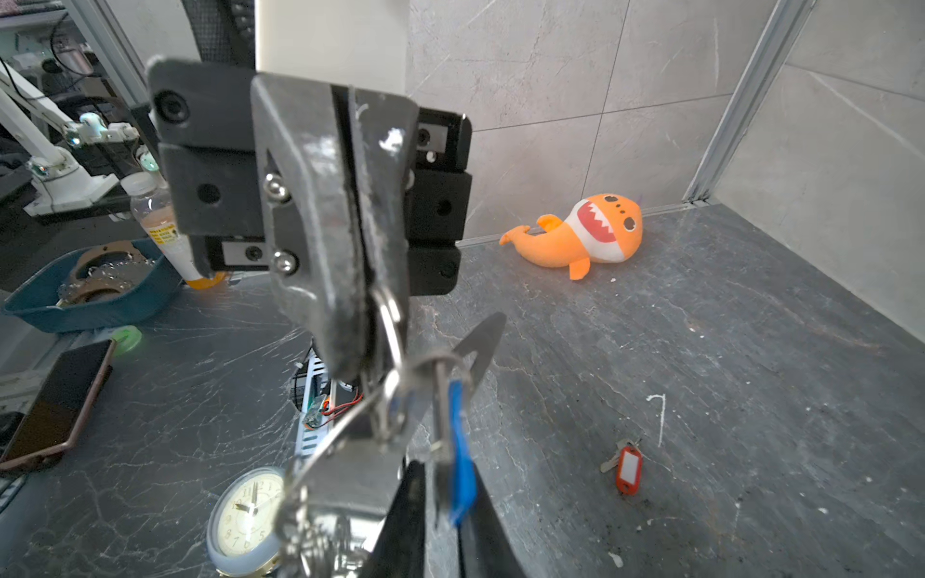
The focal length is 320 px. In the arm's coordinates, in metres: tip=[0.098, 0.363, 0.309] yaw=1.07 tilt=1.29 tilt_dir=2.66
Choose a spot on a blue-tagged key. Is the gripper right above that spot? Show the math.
Blue-tagged key: pixel (460, 465)
Going straight down, the gripper lands at: (438, 474)
Error right in the picture ≈ 0.007 m
Error up in the picture ≈ -0.003 m
Picture right, in the arm's axes = (cos(yaw), sin(yaw)) = (cos(1.07), sin(1.07)) = (0.480, 0.877)
Picture up, in the arm's axes = (-sin(yaw), cos(yaw)) = (-0.877, 0.480)
Move = error right × picture right + error up × picture up = 0.007 × (0.480, 0.877) + (-0.003) × (-0.877, 0.480) = (0.006, 0.005) m
Target = tip + move = (0.098, 0.363) + (0.006, 0.005) = (0.104, 0.368) m
Distance to move = √(0.006² + 0.005²) = 0.008 m
Lined up (within 0.02 m)? 0.008 < 0.02, so yes
